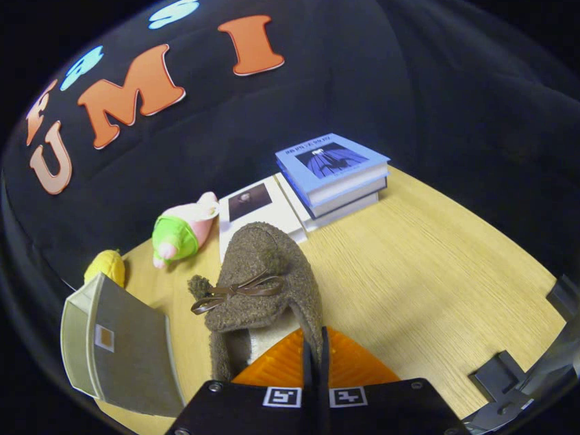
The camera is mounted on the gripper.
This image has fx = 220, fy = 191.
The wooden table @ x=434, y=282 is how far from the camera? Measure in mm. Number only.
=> 252
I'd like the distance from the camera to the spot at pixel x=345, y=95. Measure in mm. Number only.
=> 678
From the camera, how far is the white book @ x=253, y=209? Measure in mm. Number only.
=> 498
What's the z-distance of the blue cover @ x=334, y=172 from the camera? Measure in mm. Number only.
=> 377
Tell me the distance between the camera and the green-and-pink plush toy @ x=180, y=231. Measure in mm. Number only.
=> 427
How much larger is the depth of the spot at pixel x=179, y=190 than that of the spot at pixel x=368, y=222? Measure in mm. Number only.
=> 327
